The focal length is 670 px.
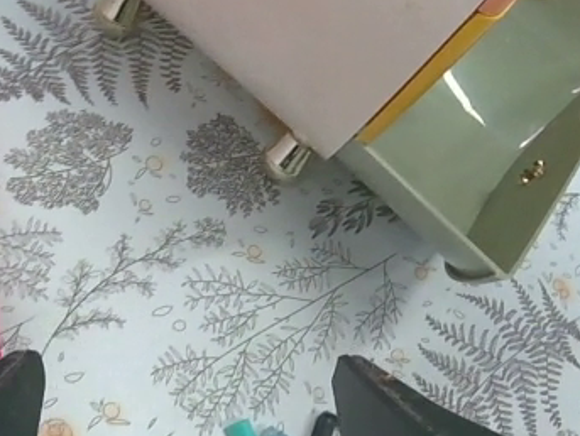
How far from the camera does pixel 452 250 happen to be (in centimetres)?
32.4

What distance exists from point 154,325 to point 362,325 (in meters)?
0.120

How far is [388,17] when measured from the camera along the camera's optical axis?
252 millimetres

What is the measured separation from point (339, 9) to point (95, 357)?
0.604 ft

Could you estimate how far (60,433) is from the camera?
0.918ft

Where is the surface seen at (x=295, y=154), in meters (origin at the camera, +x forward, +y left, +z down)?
(0.370, -0.002, -0.034)

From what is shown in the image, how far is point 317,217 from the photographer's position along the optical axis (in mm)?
391

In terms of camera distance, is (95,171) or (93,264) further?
(95,171)

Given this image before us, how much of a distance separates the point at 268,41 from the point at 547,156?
0.186 m

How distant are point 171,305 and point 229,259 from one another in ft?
0.140

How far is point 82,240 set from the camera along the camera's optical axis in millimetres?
322

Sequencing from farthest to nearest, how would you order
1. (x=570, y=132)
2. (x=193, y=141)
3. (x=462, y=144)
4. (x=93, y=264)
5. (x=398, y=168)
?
(x=462, y=144), (x=398, y=168), (x=570, y=132), (x=193, y=141), (x=93, y=264)

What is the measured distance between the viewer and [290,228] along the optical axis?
0.380 metres

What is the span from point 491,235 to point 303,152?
106mm

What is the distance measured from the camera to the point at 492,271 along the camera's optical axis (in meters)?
0.304

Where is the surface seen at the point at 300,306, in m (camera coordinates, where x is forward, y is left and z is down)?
(0.362, -0.005, 0.048)

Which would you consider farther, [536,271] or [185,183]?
[536,271]

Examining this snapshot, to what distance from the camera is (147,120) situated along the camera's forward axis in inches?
14.45

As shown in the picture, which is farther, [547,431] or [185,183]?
[547,431]

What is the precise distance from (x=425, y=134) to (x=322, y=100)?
0.564 ft

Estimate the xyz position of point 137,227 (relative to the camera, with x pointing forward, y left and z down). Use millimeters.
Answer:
(338, 79, 5)

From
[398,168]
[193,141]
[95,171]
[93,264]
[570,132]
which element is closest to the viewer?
[93,264]

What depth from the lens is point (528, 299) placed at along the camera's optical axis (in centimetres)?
43.7
